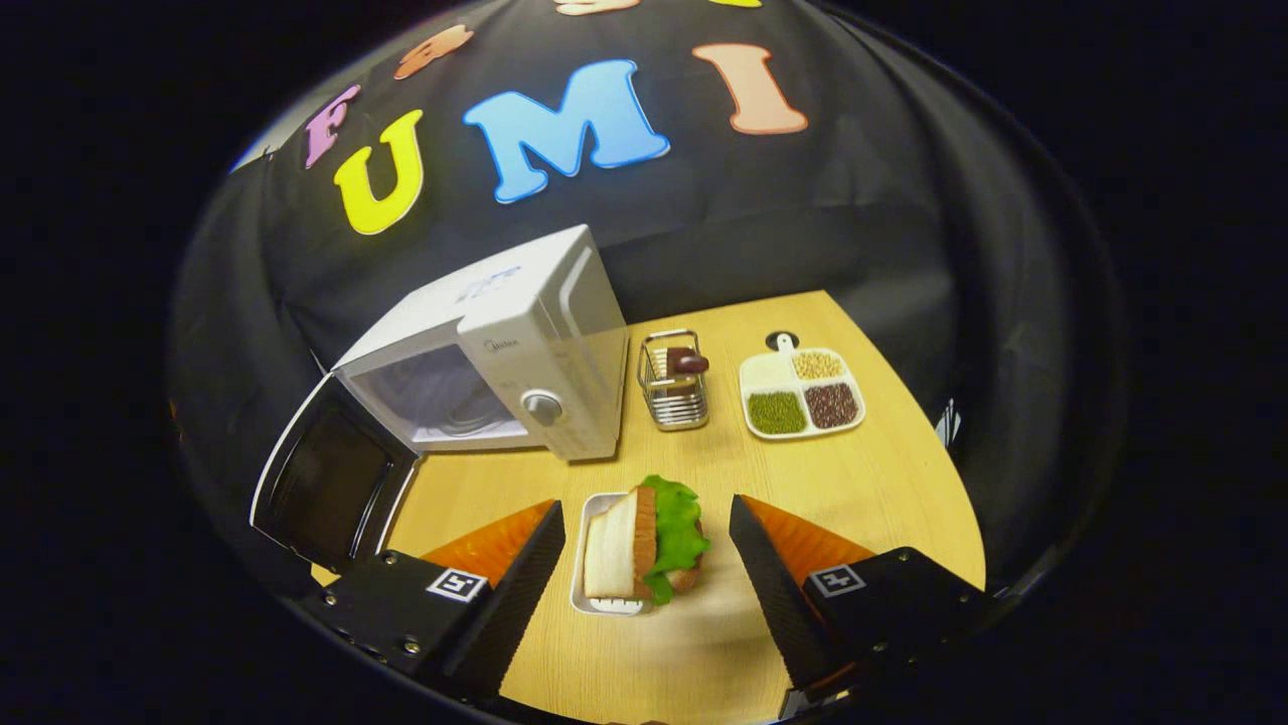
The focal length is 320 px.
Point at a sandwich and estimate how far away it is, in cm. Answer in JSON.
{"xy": [646, 542], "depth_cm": 20.2}
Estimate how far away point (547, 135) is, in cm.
40.0
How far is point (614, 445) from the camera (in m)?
0.389
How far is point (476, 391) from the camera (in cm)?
51.0
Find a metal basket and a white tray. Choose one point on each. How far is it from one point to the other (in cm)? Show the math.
Metal basket: pixel (672, 394), depth: about 37.2 cm
White tray: pixel (767, 371), depth: about 42.5 cm
Difference across the image: about 14.1 cm
Depth difference = 42.5 - 37.2 = 5.3 cm
Straight-line distance = sqrt(difference across the image^2 + depth difference^2) = sqrt(14.1^2 + 5.3^2) = 15.1 cm
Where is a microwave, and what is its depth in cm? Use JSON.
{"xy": [485, 369], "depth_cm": 28.6}
